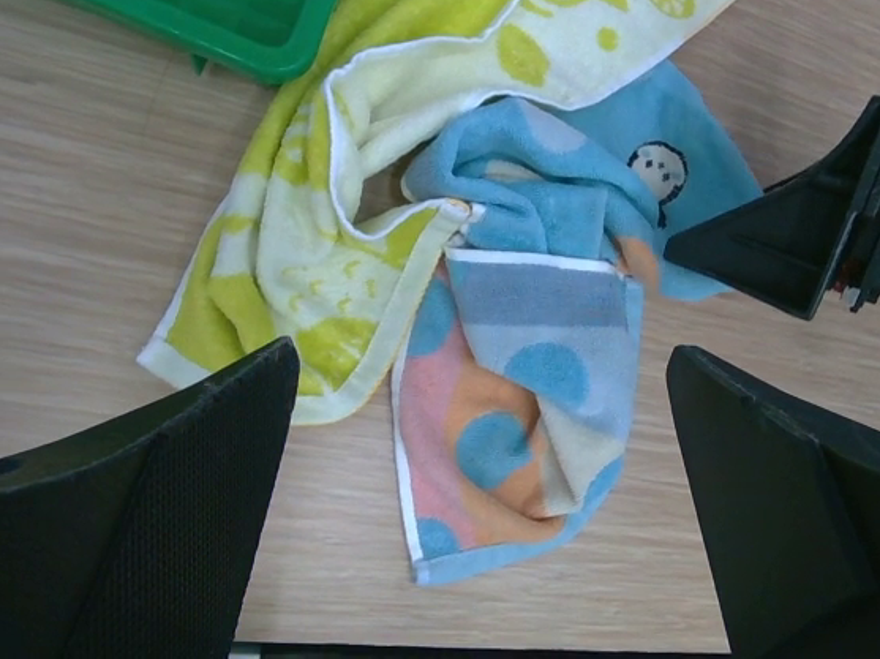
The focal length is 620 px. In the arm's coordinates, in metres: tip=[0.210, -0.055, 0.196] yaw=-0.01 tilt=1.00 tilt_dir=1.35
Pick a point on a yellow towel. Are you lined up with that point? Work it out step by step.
Yellow towel: pixel (549, 2)
Where the gripper would land if it went straight down: (381, 348)
Gap right in the picture: about 0.091 m
Gap up in the picture: about 0.199 m
Picture right, in the arm's axes = (cos(yaw), sin(yaw)) = (cos(-0.01), sin(-0.01)) = (1.000, -0.010)
Picture up, in the arm's axes = (-sin(yaw), cos(yaw)) = (0.010, 1.000)
Move = gap right * picture right + gap up * picture up = 0.091 * (1.000, -0.010) + 0.199 * (0.010, 1.000) = (0.093, 0.198) m
New position = tip + move = (0.210, -0.055) + (0.093, 0.198) = (0.303, 0.143) m
Distance to move = sqrt(0.093^2 + 0.198^2) = 0.219 m
Lined up (within 0.02 m)? 0.219 >= 0.02, so no
